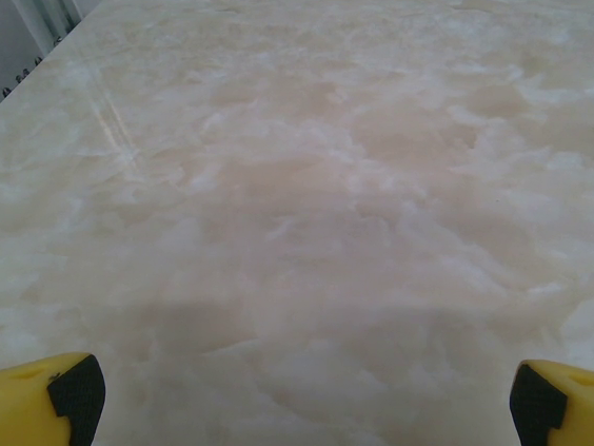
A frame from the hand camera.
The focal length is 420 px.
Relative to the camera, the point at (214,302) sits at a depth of 17.9 cm.
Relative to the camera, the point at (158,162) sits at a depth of 24.6 cm.
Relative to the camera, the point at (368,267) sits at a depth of 18.3 cm.
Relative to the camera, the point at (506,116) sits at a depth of 24.3 cm.
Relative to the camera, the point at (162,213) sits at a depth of 21.7 cm.
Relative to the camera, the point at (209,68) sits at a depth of 31.6 cm.
